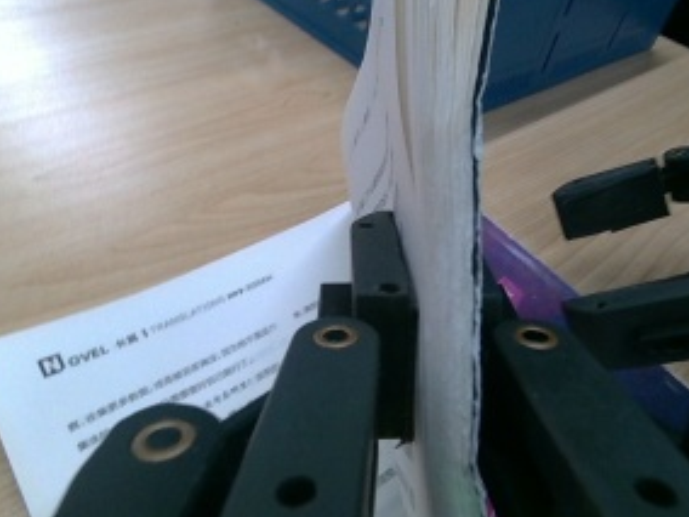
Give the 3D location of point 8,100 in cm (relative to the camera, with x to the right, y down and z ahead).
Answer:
(-16.1, -7.6, 25.9)

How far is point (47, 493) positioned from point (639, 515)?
14.7 cm

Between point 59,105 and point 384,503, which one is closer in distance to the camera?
point 384,503

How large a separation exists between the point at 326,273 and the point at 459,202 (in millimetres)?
132

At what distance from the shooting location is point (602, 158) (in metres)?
0.285

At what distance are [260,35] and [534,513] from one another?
332 millimetres

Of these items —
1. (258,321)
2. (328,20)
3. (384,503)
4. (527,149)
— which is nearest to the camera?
(384,503)

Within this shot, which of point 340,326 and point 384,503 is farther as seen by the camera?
point 384,503

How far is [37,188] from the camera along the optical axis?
0.721 ft

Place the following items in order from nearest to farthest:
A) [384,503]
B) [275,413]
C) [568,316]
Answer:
1. [275,413]
2. [384,503]
3. [568,316]

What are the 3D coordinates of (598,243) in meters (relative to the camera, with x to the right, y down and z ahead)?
(0.116, -0.007, 0.235)

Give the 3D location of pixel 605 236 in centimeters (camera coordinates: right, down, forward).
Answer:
(12.2, -1.0, 23.9)

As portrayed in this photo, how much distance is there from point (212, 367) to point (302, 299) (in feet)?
0.131

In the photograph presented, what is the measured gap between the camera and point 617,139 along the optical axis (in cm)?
30.2

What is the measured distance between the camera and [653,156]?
0.963 ft

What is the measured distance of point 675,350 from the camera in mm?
145

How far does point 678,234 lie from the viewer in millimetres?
246

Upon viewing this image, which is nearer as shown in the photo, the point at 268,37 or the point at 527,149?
the point at 527,149

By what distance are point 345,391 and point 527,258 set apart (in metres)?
0.165

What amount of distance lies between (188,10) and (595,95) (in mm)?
273

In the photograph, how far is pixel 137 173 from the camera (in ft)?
0.764

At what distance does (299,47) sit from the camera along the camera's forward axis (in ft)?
1.087

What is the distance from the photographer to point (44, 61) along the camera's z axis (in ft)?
0.939
